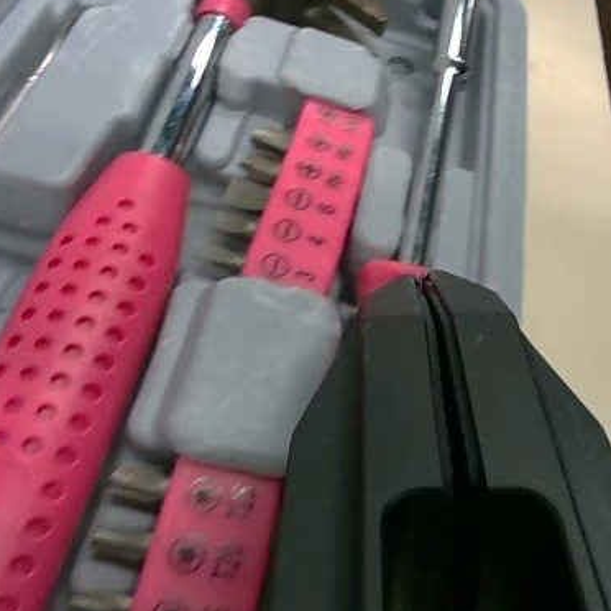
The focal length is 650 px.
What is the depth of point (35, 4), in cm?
13.8
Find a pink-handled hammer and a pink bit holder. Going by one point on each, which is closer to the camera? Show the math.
Pink-handled hammer: pixel (46, 368), depth: about 9.3 cm
Pink bit holder: pixel (301, 202), depth: about 12.1 cm
Comparison: 9.3 < 12.1
Answer: pink-handled hammer
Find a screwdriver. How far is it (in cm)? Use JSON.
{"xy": [444, 104], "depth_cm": 14.8}
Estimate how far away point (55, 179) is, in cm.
11.6
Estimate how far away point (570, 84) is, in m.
0.188
